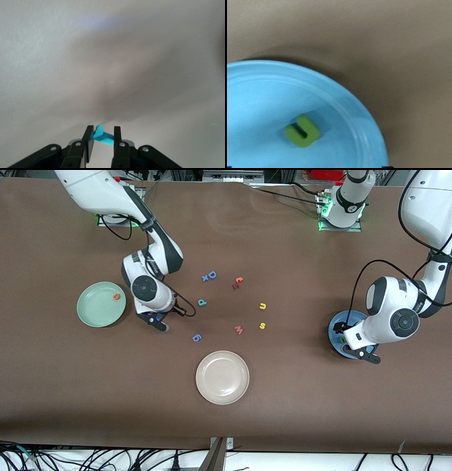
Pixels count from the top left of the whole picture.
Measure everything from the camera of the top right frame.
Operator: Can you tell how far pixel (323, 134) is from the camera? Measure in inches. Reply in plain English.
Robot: Around 8.4 inches.
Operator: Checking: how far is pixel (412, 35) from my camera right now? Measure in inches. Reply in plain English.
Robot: Around 8.0 inches.
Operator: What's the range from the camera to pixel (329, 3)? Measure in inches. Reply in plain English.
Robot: I'd say 7.4 inches.
